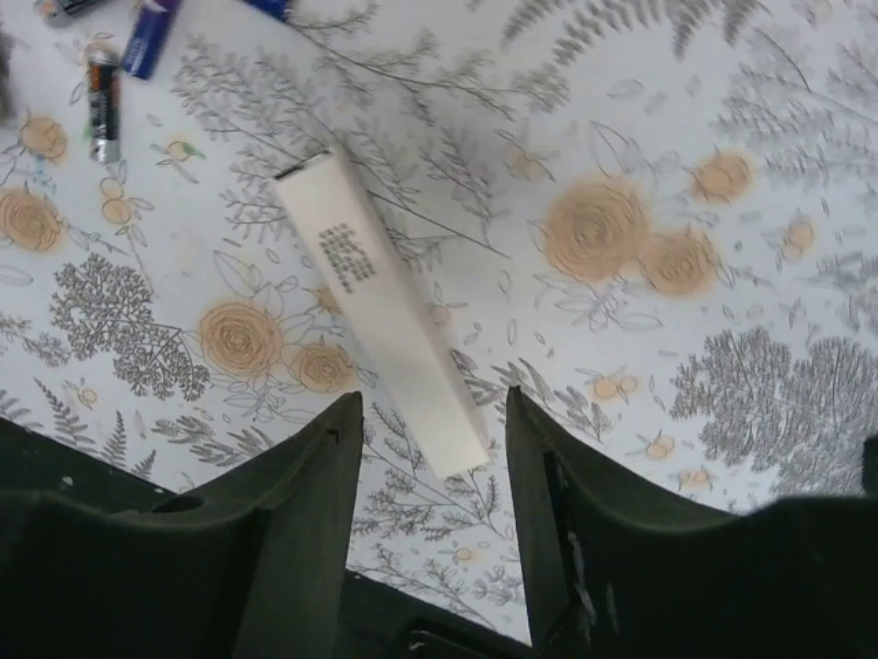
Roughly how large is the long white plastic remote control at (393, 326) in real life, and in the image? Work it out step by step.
Physical size ~ 15.0 cm
Endpoints: (305, 162), (470, 467)
Apparent size = sqrt((470 - 305)**2 + (467 - 162)**2) = 347 px
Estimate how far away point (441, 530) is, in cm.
30.4
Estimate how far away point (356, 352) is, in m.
0.26
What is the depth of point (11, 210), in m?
0.24
